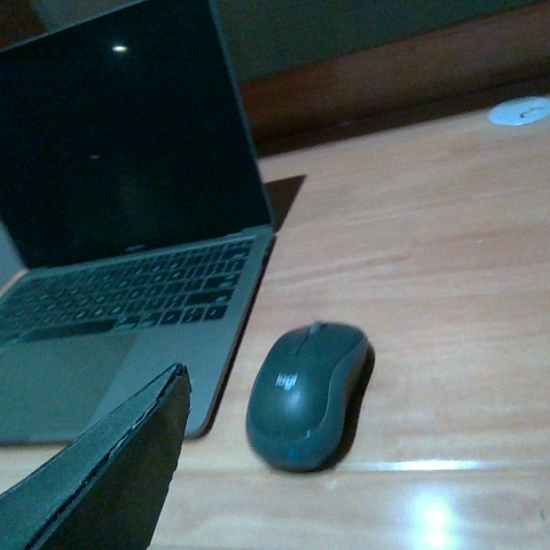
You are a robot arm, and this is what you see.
In the real world, how wide is the mouse near (308, 393)? Give it in cm. Tell me briefly. Answer: 5.1 centimeters
Give an estimate of the overall length of the mouse near (308, 393). Give it in cm. Tell me briefly. Answer: close to 8.4 centimeters
Does the small white disc near (521, 111) or the mouse near (308, 393) sit farther from the camera? Tell me briefly. Answer: Probably the small white disc.
